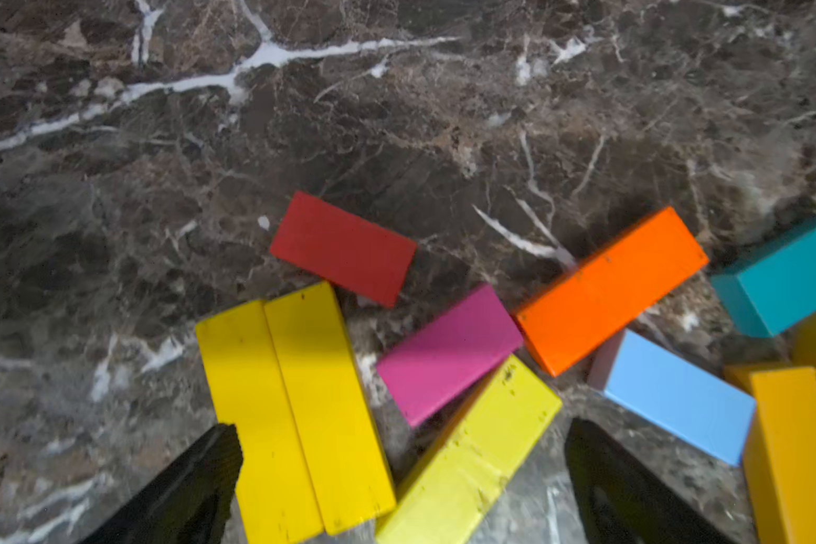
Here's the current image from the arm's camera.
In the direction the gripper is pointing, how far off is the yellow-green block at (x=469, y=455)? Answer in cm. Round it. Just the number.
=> 3
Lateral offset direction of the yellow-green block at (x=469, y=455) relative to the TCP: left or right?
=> right
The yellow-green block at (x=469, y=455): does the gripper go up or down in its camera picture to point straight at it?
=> down
